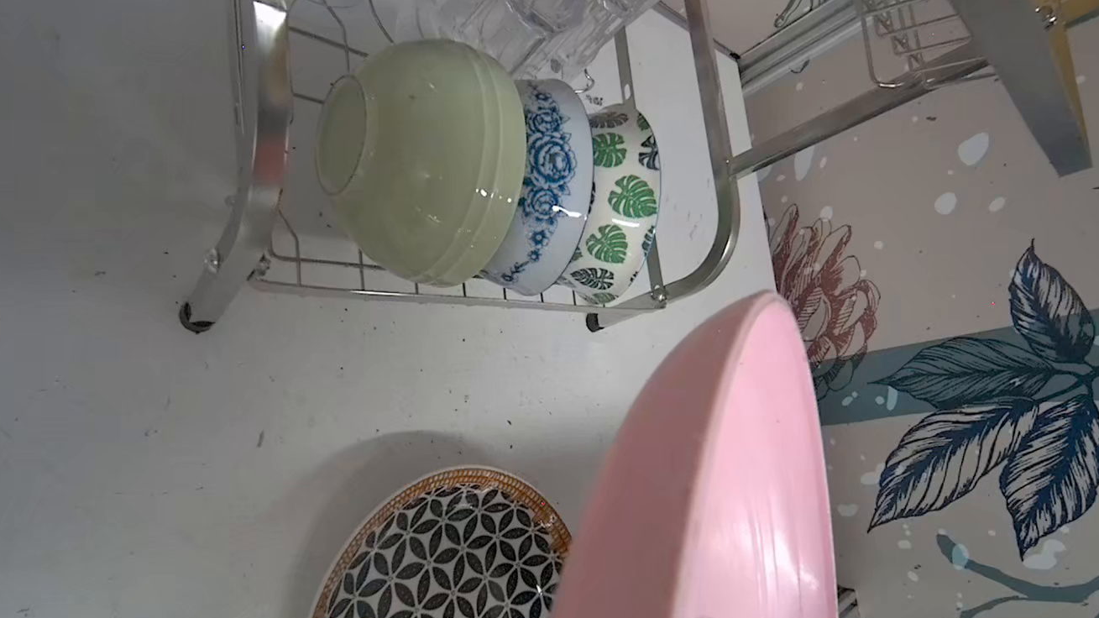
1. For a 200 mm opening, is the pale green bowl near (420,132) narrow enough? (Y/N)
Y
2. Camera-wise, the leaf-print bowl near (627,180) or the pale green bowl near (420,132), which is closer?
the pale green bowl
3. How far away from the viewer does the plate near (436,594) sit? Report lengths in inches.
roughly 13.3 in
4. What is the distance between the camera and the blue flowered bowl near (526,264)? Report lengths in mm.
roughly 308 mm
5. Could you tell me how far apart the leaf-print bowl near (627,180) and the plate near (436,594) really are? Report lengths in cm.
roughly 25.3 cm
